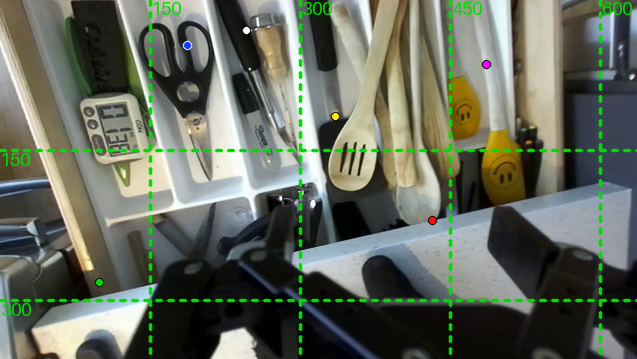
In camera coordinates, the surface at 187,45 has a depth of 45 cm.
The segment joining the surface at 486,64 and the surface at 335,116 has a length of 21 cm.
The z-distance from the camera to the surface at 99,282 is 43 cm.
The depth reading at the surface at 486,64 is 49 cm.
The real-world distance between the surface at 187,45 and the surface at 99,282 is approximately 30 cm.
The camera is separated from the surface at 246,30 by 46 cm.
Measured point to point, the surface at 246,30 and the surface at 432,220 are 33 cm apart.
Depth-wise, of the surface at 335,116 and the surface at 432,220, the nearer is the surface at 432,220.
